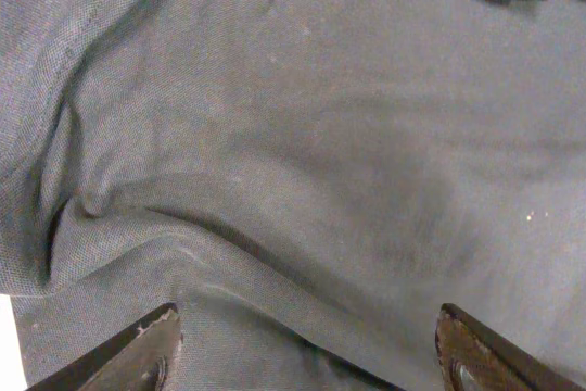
<question>Current distance from fingertips to the cloth at pixel <322, 196> (cm)?</question>
<answer>11 cm.</answer>
